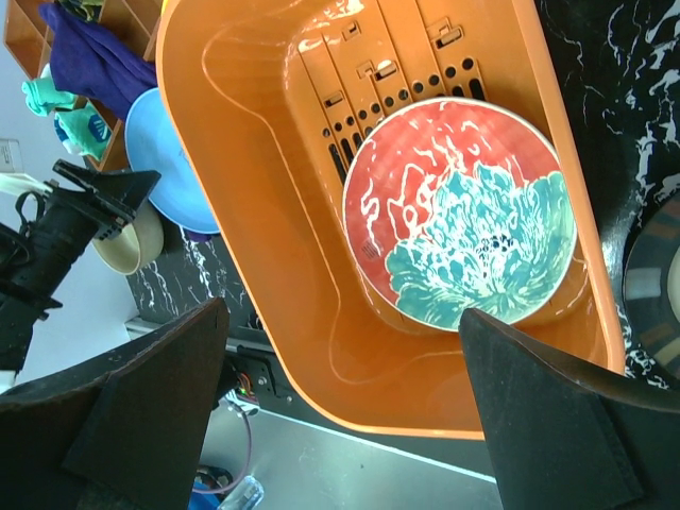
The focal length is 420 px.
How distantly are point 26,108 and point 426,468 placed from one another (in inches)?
34.33

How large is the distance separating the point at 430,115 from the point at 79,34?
45.4 centimetres

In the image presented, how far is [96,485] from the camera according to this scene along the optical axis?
2.87 inches

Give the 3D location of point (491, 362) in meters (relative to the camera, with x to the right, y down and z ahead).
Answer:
(0.042, 0.029, 0.117)

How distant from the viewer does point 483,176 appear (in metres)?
0.36

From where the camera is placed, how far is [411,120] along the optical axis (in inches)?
14.37

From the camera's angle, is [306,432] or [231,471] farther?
[231,471]

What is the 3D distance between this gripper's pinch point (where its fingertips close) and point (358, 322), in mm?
325

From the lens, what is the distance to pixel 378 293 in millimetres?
482

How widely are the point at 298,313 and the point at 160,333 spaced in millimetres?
307

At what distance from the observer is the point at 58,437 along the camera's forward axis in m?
0.06

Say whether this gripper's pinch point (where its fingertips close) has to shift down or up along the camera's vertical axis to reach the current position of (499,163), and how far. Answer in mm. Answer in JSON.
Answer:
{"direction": "up", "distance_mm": 100}

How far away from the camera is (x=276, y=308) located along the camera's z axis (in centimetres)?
39.6

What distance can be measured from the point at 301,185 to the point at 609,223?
0.30 m

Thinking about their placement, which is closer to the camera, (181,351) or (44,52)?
(181,351)

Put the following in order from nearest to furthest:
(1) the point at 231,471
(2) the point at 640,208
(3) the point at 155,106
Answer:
1. (2) the point at 640,208
2. (3) the point at 155,106
3. (1) the point at 231,471

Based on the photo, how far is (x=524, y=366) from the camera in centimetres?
9.5

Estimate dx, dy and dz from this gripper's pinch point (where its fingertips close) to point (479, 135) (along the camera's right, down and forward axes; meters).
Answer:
(0.114, -0.123, 0.195)

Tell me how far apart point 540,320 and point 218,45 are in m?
0.39

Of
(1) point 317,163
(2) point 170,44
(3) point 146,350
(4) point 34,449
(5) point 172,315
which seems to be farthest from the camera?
(5) point 172,315

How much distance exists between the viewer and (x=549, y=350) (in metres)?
0.10

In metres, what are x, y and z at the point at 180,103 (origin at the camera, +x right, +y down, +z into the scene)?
(-0.139, -0.132, 0.351)

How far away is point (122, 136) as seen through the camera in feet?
1.97

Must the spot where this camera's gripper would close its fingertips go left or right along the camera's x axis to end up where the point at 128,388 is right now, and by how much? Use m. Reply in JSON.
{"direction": "left", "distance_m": 0.041}

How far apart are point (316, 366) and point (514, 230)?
0.744 ft

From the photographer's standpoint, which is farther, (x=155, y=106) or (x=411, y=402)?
(x=155, y=106)

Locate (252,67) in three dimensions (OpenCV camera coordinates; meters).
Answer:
(-0.091, -0.189, 0.408)
